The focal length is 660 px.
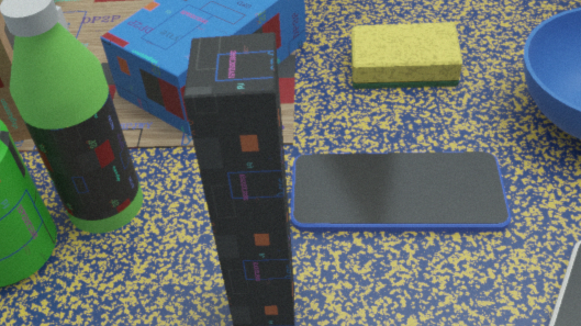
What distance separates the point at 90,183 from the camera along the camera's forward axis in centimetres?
44.1

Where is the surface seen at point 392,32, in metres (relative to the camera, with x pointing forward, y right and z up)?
(0.584, 0.086, 0.111)

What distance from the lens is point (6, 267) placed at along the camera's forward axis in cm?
42.9

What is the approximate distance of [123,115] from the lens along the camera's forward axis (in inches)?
22.22

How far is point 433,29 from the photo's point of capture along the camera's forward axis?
58.4 centimetres

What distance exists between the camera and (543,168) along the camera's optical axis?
502 mm

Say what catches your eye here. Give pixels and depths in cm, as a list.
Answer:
- bottle [70,115]: 39.9 cm
- sponge [405,56]: 56.0 cm

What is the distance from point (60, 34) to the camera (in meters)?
0.385

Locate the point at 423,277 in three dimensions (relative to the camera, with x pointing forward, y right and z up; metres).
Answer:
(0.441, 0.087, -0.075)

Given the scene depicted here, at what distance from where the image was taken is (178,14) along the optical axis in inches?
21.71

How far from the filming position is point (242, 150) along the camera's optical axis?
29.6 centimetres
